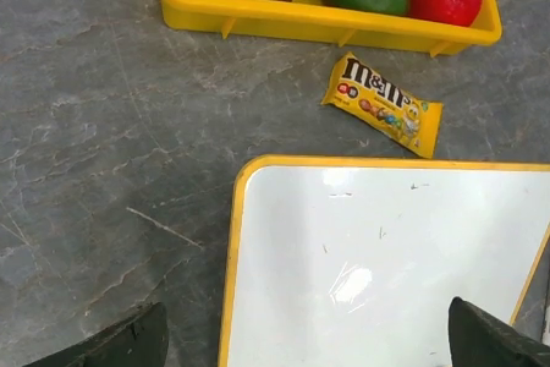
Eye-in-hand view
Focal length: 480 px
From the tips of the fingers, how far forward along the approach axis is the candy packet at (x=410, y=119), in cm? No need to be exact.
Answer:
Approx. 35 cm.
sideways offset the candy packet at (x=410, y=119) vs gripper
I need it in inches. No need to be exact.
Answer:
4 in right.
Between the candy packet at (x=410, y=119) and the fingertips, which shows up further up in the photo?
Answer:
The candy packet at (x=410, y=119).
